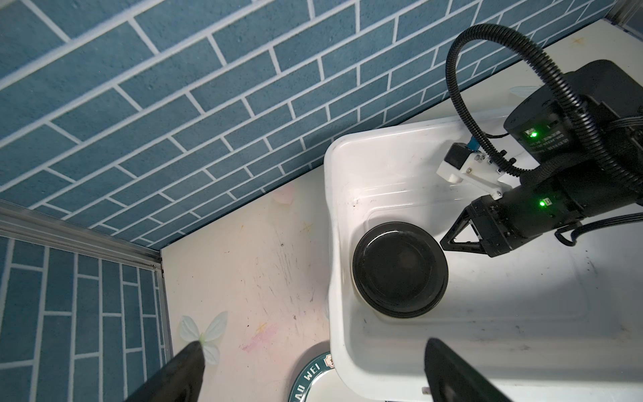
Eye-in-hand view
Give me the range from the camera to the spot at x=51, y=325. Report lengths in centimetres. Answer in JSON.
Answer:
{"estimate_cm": 34.2}
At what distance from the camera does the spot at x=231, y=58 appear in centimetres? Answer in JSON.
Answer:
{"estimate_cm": 28.9}
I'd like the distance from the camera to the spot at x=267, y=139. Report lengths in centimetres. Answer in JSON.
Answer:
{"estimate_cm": 41.5}
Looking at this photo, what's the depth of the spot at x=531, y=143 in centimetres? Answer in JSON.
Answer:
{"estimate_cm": 20.1}
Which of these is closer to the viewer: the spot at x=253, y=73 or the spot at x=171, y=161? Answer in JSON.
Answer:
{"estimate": "spot at x=253, y=73"}
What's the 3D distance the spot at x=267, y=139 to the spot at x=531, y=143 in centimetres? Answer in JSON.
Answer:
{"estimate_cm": 36.0}
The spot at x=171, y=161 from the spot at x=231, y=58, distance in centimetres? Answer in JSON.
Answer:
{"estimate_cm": 18.8}
